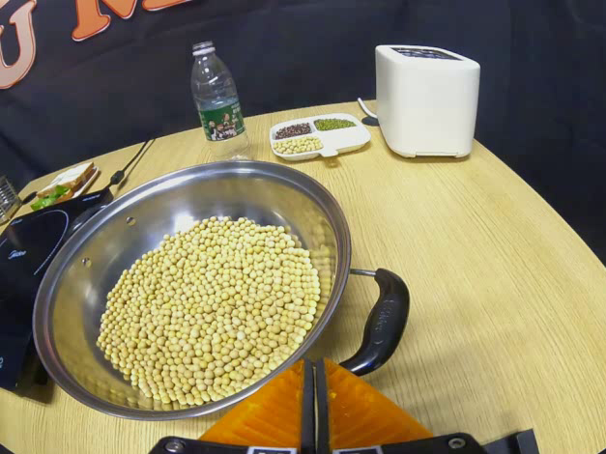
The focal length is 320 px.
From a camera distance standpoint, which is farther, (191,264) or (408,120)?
(408,120)

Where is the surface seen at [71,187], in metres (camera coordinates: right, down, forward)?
(-0.444, -0.087, 0.467)

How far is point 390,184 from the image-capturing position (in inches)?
14.72

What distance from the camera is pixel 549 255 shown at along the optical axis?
23.8 centimetres

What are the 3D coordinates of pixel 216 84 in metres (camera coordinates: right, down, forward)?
(-0.118, -0.220, 0.370)

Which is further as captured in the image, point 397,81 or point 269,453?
point 397,81

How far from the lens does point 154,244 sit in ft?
1.012

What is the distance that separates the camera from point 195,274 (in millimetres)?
273

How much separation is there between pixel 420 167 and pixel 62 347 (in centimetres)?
46.7

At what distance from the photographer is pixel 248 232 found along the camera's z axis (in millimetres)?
303

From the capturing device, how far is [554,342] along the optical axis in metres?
0.169

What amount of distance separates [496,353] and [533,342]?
0.037 metres

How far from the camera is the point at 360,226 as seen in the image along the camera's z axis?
0.321 meters

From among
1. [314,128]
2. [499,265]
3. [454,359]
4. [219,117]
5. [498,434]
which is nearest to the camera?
[498,434]

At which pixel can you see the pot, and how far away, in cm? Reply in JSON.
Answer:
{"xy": [193, 287], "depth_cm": 26.2}

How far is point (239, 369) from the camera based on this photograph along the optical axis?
194mm

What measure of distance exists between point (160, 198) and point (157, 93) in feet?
1.711

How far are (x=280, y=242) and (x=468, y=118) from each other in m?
0.308
